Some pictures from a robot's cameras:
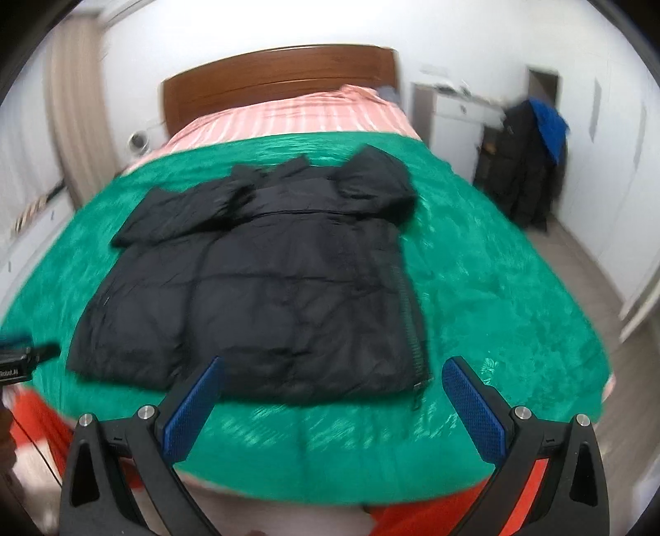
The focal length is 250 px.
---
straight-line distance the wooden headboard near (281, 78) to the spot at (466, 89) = 142 cm
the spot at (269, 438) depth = 19 cm
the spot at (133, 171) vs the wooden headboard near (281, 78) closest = the spot at (133, 171)
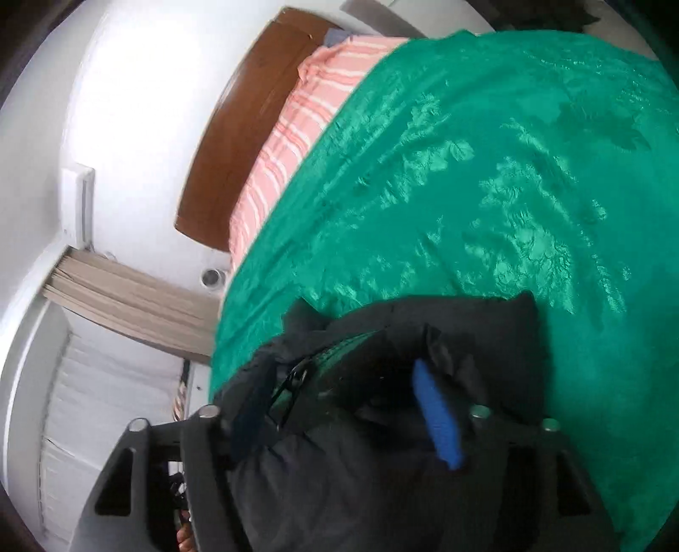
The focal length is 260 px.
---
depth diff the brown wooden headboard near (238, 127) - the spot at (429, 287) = 116 cm
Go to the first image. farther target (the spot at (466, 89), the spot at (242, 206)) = the spot at (466, 89)
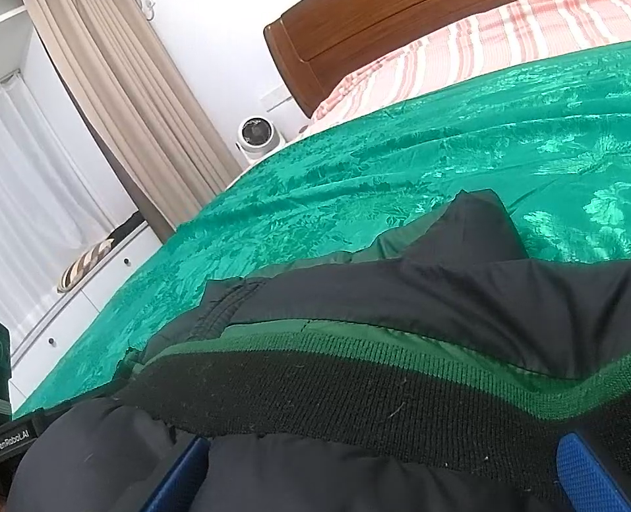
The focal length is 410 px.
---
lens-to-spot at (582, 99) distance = 36 cm
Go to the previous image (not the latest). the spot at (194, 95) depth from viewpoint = 121 cm
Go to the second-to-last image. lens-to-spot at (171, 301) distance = 230 cm
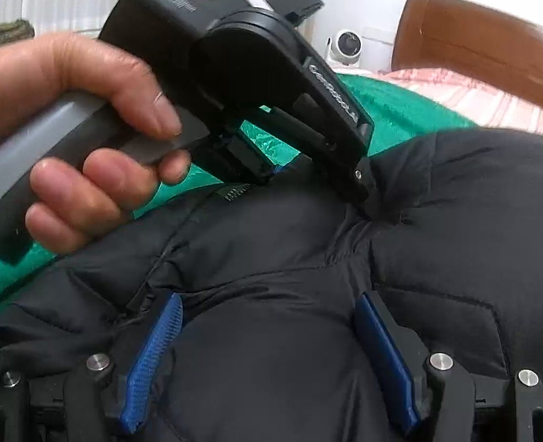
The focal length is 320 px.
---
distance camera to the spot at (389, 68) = 190 cm
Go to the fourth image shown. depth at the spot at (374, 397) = 8 cm
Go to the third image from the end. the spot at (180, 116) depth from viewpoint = 129 cm
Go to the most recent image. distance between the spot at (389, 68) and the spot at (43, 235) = 226 cm
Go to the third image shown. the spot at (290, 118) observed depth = 231 cm
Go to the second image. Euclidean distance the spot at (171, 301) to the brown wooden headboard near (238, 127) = 185 cm
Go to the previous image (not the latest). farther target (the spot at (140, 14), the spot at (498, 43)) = the spot at (140, 14)
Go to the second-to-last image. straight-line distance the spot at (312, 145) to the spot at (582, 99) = 67 cm
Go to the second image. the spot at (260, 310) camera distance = 64 cm
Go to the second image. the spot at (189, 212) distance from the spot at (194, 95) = 96 cm
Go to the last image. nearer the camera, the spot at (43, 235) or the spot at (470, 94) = the spot at (43, 235)
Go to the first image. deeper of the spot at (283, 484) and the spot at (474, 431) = the spot at (283, 484)
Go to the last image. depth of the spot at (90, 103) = 10 cm
